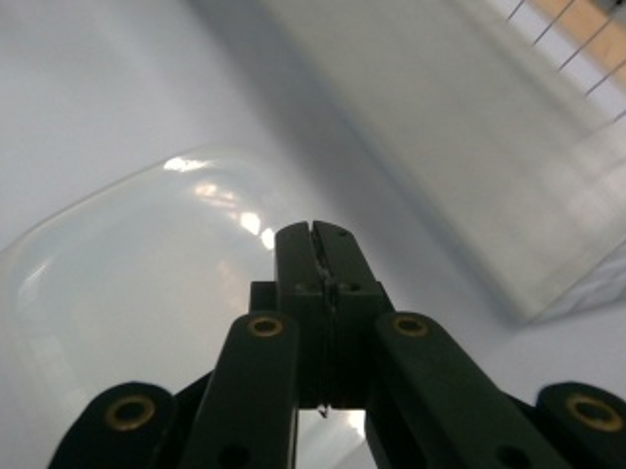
Q: In the actual world, pixel (323, 212) is how far from pixel (568, 135) in m?
A: ~0.168 m.
Q: I need to know which of pixel (323, 212) and pixel (568, 135) is farther from the camera.
A: Pixel (568, 135).
Q: Which one is less deep in the scene, pixel (490, 180) or pixel (200, 350)?
A: Pixel (200, 350).
Q: Where along the depth axis is pixel (6, 213), counting from the camera in m?
A: ~0.202 m.
Q: hey which is further back, pixel (572, 221) or pixel (4, 118)
A: Pixel (572, 221).
